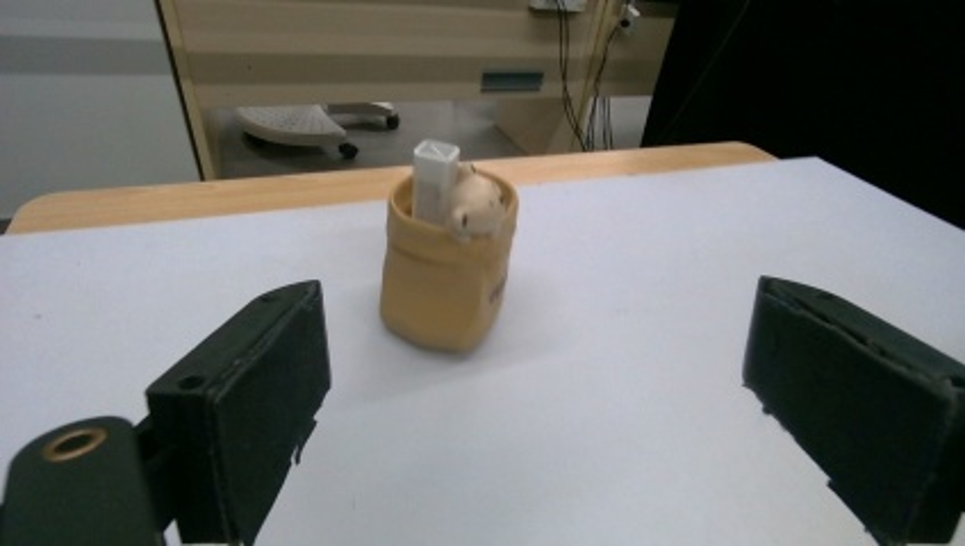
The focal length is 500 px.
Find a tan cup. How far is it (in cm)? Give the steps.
Position in the image: (444, 274)
Edge pixels: (384, 255), (507, 266)
Apparent size = √((507 − 384)² + (266 − 255)²) = 123 px
True size ≈ 6.5 cm
Distance from the camera = focal length × true size ÷ apparent size = 500 × 6.5 ÷ 123 = 26.4 cm
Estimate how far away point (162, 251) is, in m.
0.320
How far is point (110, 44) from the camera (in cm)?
106.3
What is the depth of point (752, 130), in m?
1.457
